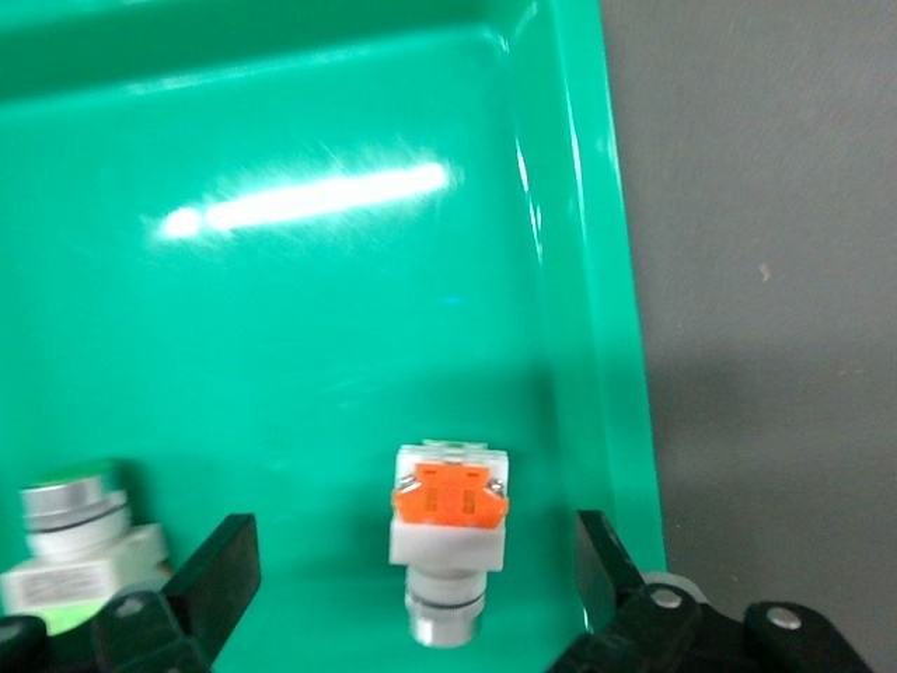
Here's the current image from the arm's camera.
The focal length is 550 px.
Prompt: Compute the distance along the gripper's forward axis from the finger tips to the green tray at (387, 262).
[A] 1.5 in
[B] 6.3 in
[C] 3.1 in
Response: A

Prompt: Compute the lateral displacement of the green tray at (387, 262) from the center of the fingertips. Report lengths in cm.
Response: 1.3 cm left.

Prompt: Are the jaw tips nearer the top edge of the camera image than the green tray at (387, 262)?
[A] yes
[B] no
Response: B

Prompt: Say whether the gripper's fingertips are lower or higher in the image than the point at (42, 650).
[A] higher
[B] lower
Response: A

